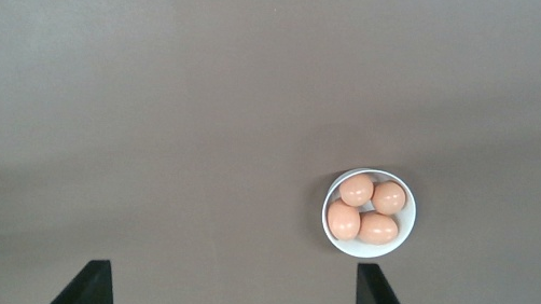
Input: Relative to the tan-orange egg at [378, 229], how far left/right, up/down and forward/back is the bowl at [405, 218], using the camera's directions?
Output: right: 4.2 cm, up: 0.7 cm and forward: 2.7 cm
Input: Is the tan-orange egg at [378, 229] thinner than 3 cm across? True or false?
Output: false
